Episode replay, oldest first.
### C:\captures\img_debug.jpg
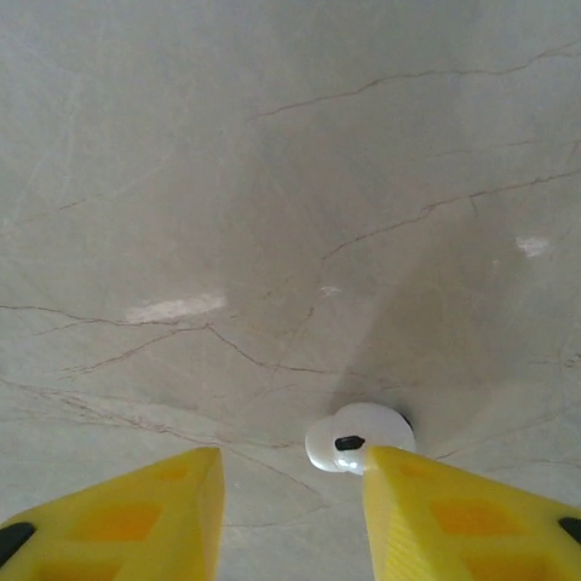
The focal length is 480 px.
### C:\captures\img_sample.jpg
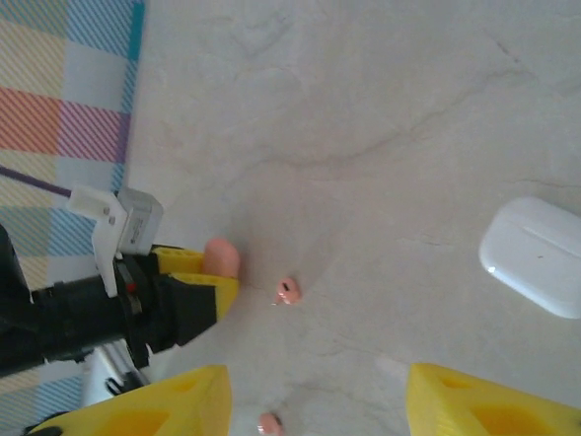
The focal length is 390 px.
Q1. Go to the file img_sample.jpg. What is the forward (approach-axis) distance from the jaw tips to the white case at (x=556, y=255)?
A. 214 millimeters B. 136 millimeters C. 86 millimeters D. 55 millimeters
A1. C

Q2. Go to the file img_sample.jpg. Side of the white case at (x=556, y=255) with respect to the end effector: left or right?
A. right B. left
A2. A

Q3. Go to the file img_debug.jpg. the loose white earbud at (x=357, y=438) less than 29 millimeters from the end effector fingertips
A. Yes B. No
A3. A

